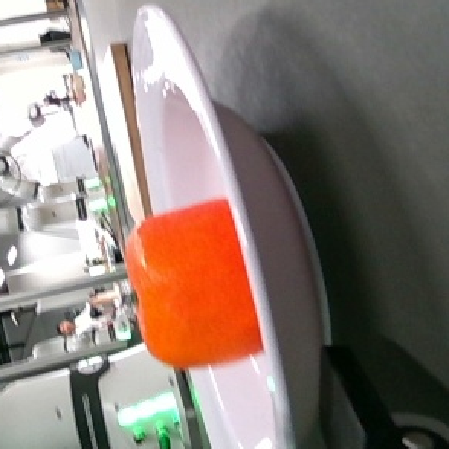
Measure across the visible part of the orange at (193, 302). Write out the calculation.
True size ≈ 5.9 cm
Edges: (172, 211), (209, 366)
Apparent size = √((209 − 172)² + (366 − 211)²) = 159 px
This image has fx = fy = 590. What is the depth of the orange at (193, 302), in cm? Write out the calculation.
Depth = focal length × true size ÷ apparent size = 590 × 5.9 ÷ 159 = 21.9 cm
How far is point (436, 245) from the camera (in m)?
0.124
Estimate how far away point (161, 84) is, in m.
0.266
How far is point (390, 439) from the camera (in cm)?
10.8
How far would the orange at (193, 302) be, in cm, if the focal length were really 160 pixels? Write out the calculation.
Depth = focal length × true size ÷ apparent size = 160 × 5.9 ÷ 159 = 5.9 cm
